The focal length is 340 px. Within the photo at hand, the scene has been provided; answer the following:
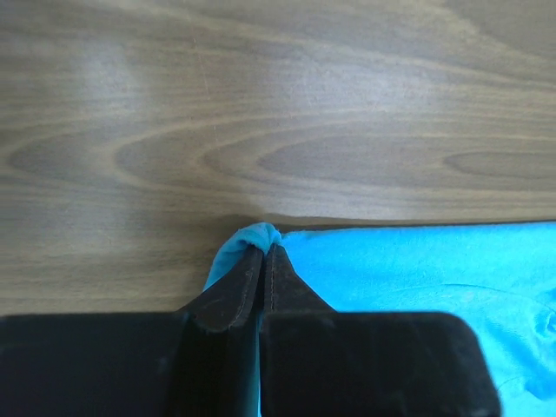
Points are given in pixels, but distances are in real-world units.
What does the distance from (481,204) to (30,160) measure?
0.702ft

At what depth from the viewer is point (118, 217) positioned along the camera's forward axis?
0.139m

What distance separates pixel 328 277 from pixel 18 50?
154 mm

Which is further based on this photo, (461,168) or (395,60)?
(461,168)

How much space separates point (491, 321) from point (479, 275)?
3.9cm

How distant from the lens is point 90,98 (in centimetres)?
12.1

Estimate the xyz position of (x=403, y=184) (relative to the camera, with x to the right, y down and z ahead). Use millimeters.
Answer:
(61, -14, 169)

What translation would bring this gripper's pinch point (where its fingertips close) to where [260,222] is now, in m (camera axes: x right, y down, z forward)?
(-0.003, -0.012, 0.006)

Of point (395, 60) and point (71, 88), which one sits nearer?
point (71, 88)

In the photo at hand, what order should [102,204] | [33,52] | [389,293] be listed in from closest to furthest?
[33,52] < [102,204] < [389,293]

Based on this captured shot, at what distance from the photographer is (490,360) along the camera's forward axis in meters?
0.227

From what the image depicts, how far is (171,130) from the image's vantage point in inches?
5.21

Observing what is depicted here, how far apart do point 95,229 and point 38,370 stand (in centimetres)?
12.1

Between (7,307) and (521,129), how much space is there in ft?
0.844

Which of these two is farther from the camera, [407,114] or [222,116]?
[407,114]

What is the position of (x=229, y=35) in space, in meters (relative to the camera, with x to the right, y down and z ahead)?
(-0.019, -0.066, 0.126)

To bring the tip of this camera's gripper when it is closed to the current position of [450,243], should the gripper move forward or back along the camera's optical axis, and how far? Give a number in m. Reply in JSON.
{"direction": "forward", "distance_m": 0.038}

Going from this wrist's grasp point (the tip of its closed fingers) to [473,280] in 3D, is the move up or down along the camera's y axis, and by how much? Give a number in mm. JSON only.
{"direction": "down", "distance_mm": 24}

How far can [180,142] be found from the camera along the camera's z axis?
135mm

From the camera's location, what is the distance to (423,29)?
0.144 metres

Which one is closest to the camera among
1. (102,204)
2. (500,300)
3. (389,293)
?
(102,204)

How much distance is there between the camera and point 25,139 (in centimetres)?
12.1

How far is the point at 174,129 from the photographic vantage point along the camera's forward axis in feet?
0.435

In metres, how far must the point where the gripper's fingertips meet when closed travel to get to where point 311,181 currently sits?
0.037

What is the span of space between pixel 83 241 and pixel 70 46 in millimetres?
73

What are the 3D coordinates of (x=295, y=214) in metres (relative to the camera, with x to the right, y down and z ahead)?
(0.007, 0.000, 0.160)

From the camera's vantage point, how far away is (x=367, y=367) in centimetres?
3.1
